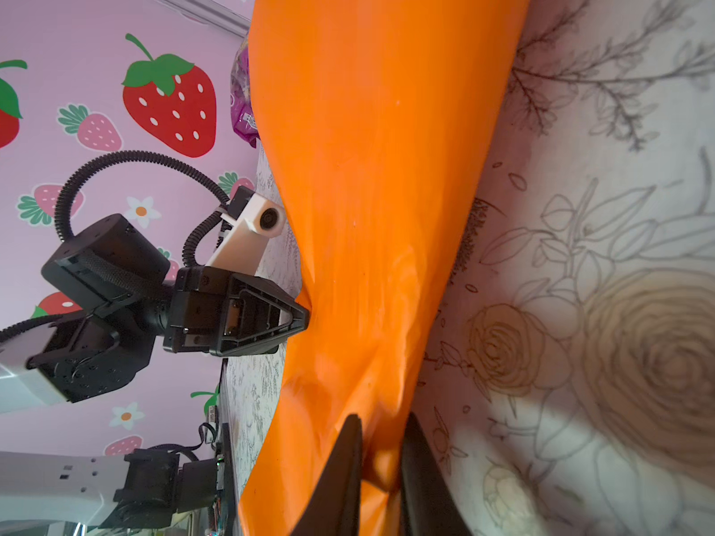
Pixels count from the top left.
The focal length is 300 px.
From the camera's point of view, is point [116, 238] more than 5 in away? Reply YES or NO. YES.
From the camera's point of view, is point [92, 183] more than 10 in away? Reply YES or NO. YES.
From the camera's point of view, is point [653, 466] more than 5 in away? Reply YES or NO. NO.
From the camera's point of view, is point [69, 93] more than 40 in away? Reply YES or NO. NO.
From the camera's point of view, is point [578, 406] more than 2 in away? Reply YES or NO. YES.
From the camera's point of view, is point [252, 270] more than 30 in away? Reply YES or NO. NO.
